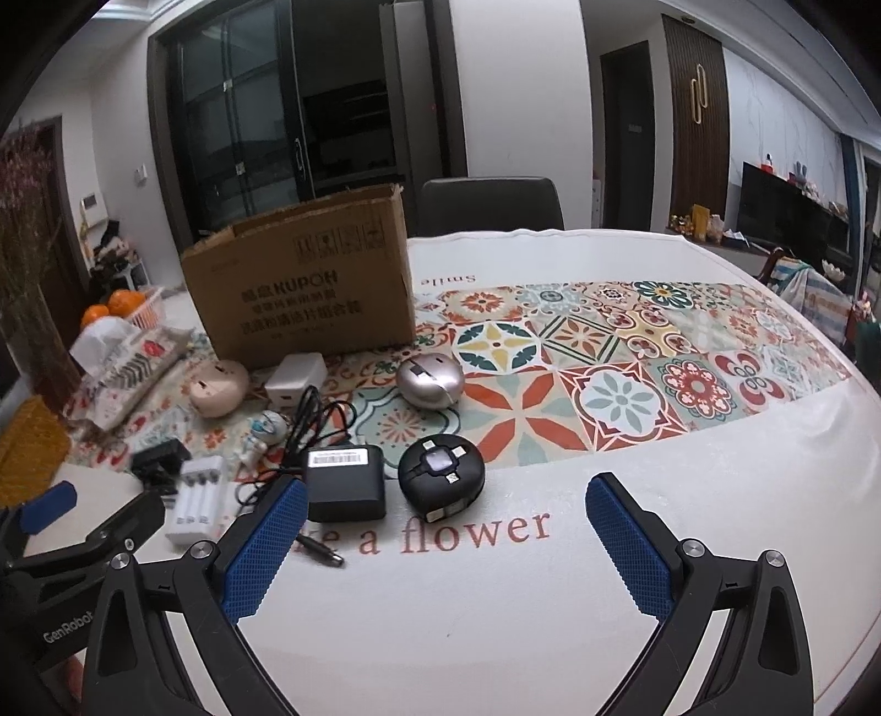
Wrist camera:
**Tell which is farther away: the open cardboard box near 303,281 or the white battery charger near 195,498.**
The open cardboard box, by depth.

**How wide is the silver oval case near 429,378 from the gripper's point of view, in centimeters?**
I'd estimate 5.3 centimeters.

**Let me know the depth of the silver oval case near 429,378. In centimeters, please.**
25.3 centimeters from the camera.

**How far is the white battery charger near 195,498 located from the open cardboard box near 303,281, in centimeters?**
The distance is about 21.0 centimeters.

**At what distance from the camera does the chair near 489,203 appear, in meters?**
It's about 0.779 meters away.

